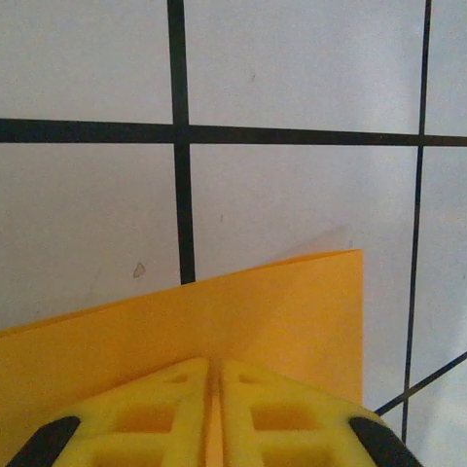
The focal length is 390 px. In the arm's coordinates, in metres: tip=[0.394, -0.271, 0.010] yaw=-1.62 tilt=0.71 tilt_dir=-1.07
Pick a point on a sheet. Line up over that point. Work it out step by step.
Sheet: at (189, 326)
Spot straight below the gripper: (208, 373)
Error right in the image ≈ -0.007 m
Error up in the image ≈ 0.015 m
Image right, in the arm's axes = (cos(yaw), sin(yaw)) = (cos(-1.62), sin(-1.62)) = (-0.049, -0.999)
Image up, in the arm's axes = (-sin(yaw), cos(yaw)) = (0.999, -0.049)
Move = error right × image right + error up × image up = -0.007 × (-0.049, -0.999) + 0.015 × (0.999, -0.049) = (0.015, 0.006) m
Target = tip + move = (0.394, -0.271) + (0.015, 0.006) = (0.409, -0.265) m
Length of the move = √(0.015² + 0.006²) = 0.016 m
Lined up before moving (within 0.02 m)? 0.016 < 0.02, so yes
